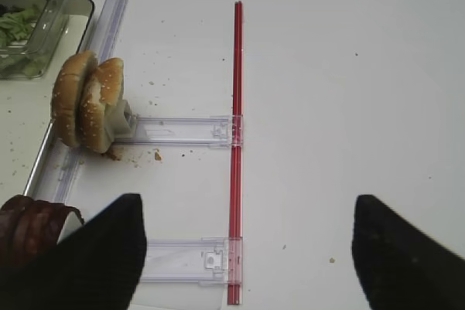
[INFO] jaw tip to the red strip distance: 0.234 m
